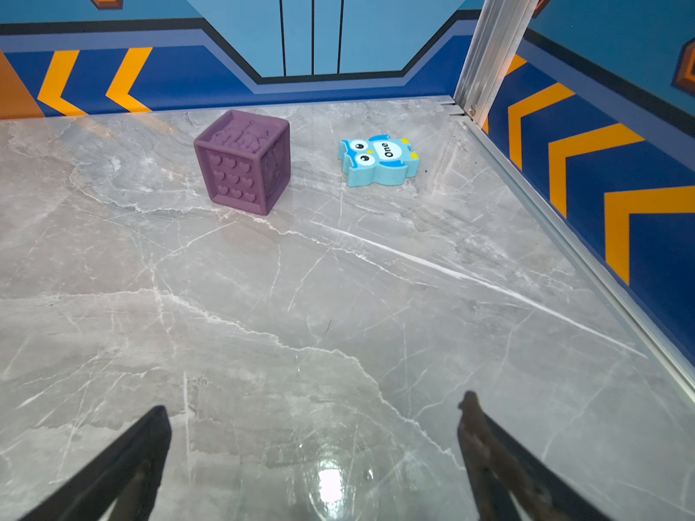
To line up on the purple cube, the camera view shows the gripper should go up.
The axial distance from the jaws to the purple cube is 15.7 centimeters.
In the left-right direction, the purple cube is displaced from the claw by 5.4 centimeters to the left.
